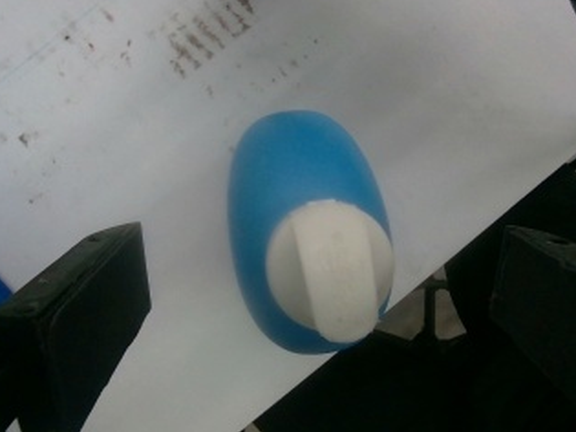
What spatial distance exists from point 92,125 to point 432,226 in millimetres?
257

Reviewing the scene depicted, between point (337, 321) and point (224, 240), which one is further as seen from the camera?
point (224, 240)

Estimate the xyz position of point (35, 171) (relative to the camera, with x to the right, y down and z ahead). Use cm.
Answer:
(-17.6, -3.1, 27.1)

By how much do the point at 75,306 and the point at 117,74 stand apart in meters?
0.249

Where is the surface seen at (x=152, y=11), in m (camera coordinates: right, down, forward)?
(-0.095, -0.143, 0.275)

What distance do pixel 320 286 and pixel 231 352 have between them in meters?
0.220

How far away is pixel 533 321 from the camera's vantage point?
0.085 m

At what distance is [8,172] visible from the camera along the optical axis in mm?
269

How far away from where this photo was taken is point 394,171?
296 millimetres

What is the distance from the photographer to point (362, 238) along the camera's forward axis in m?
0.095

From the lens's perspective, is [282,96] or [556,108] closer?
[282,96]

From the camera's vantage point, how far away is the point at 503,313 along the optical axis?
0.095 metres

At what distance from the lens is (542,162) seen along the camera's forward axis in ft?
1.011

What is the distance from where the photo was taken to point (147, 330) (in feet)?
0.927

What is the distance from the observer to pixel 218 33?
0.280 metres

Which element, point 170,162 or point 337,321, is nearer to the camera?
point 337,321

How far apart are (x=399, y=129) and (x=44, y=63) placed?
0.256 m

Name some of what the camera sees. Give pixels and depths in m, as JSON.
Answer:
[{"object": "white cap", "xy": [331, 270], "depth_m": 0.092}]
